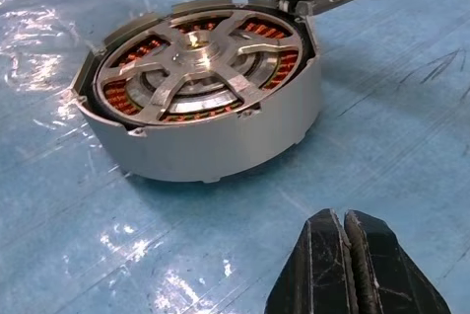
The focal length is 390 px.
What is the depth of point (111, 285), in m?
0.125
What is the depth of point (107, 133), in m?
0.130
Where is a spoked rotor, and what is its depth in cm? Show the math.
Location: (196, 63)
Endpoints: (93, 86), (302, 46)
Size in the image = sqrt((302 - 93)**2 + (86 - 46)**2) = 213 px
Real size ~ 8.1 cm
Depth = focal length * real size / size in the image = 390 * 8.1 / 213 = 14.8 cm
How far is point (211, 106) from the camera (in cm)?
13.5
